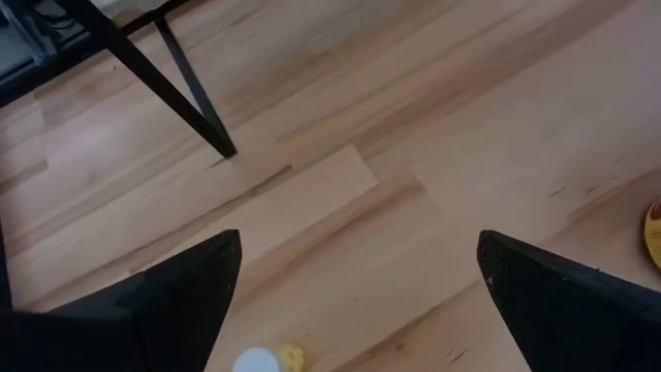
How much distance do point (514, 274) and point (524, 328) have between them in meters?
0.01

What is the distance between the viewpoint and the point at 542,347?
7.8 centimetres

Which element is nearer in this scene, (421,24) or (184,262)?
(184,262)

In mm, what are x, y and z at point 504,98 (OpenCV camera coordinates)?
(136, -72, 263)

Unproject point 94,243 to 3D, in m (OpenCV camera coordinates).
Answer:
(-0.201, 0.046, 0.280)

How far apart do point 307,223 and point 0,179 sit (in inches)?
12.12

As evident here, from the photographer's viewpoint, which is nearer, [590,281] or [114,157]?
[590,281]

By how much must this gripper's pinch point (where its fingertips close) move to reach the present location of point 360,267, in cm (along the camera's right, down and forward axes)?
(1.0, 3.6, 12.9)

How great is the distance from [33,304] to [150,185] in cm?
13.1

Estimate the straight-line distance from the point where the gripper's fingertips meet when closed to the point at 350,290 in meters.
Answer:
0.14

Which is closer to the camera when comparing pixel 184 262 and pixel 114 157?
pixel 184 262

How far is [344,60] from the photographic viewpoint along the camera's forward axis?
299mm

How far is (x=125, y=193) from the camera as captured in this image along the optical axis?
0.953ft

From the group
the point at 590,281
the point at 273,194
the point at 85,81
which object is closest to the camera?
the point at 590,281

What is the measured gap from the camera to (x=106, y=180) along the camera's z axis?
298 mm

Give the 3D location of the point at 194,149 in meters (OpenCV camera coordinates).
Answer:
(-0.122, -0.035, 0.294)

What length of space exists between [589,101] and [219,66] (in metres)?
0.32

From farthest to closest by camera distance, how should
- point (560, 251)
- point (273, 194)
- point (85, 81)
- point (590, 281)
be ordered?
point (85, 81) → point (273, 194) → point (560, 251) → point (590, 281)

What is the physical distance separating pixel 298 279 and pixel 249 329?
0.161 feet

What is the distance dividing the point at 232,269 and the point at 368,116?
0.673 ft

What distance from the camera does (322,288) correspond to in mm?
238

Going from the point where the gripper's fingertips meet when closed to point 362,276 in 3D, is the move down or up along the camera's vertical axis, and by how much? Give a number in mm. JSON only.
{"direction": "down", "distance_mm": 42}

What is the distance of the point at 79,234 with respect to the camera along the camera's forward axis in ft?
0.94

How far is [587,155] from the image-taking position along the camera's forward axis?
23.8 centimetres

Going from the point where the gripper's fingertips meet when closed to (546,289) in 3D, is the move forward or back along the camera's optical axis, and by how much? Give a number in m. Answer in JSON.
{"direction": "back", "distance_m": 0.033}

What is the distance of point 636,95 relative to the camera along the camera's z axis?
0.25m

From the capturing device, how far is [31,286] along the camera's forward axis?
10.84 inches
